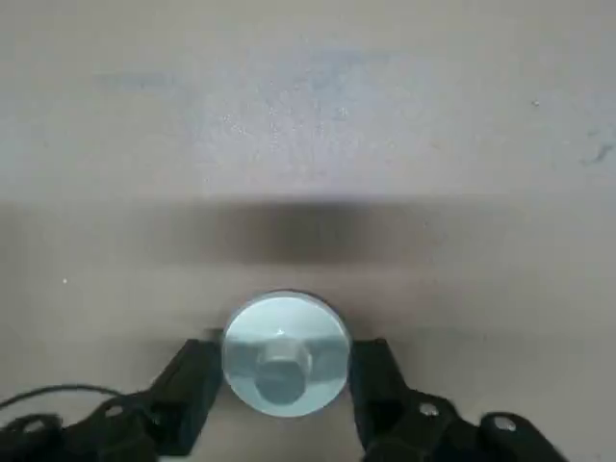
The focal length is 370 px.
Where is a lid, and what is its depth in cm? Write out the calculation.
Pixel: (285, 338)
Endpoints: (286, 291), (286, 416)
Apparent span = 416 - 291 = 125 px
True span ≈ 5.8 cm
Depth = focal length × true span / apparent span = 370 × 5.8 / 125 = 17.2 cm
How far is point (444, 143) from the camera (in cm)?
16.5
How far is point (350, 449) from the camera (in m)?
0.19
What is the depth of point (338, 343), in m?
0.17
